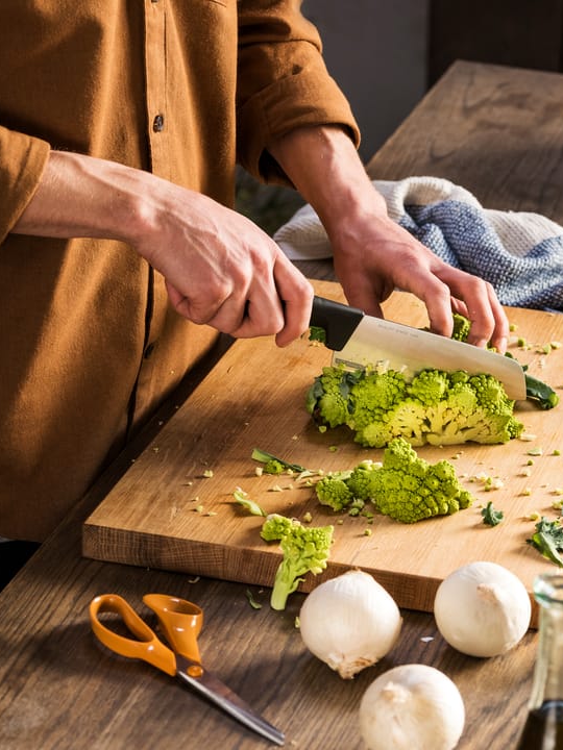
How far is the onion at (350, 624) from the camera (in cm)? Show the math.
Edge pixels: (314, 655), (385, 589)
Physical span: about 7.9 cm
Span in the image = sqrt((385 - 314)^2 + (655 - 589)^2) = 97 px
Focal length: about 2260 px
Distance from the camera = focal length * physical span / span in the image = 2260 * 7.9 / 97 = 184.1 cm
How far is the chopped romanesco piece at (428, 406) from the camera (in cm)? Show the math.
Edge pixels: (307, 403), (515, 415)
Physical span: about 20.2 cm
Span in the image = sqrt((515 - 307)^2 + (415 - 403)^2) = 208 px
Distance from the camera = focal length * physical span / span in the image = 2260 * 20.2 / 208 = 219.5 cm
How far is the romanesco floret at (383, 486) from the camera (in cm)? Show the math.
Edge pixels: (315, 495), (471, 495)
Physical span: about 14.1 cm
Span in the image = 471 - 315 = 156 px
Distance from the camera = focal length * physical span / span in the image = 2260 * 14.1 / 156 = 204.3 cm
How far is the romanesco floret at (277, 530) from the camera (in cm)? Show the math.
Edge pixels: (262, 524), (299, 524)
Physical span: about 3.3 cm
Span in the image = 299 - 262 = 37 px
Distance from the camera = focal length * physical span / span in the image = 2260 * 3.3 / 37 = 201.6 cm
